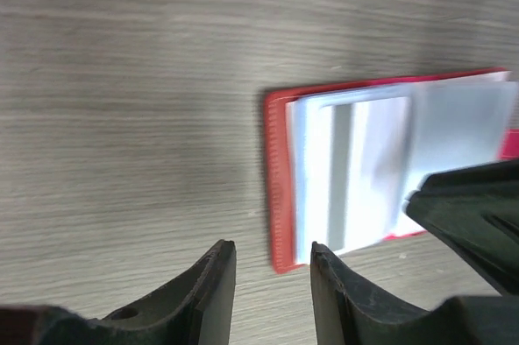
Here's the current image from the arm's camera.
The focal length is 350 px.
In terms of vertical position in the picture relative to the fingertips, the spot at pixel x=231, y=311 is further down.
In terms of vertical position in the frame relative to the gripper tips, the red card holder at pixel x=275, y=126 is further up.
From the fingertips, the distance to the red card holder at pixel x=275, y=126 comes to 2.4 inches.
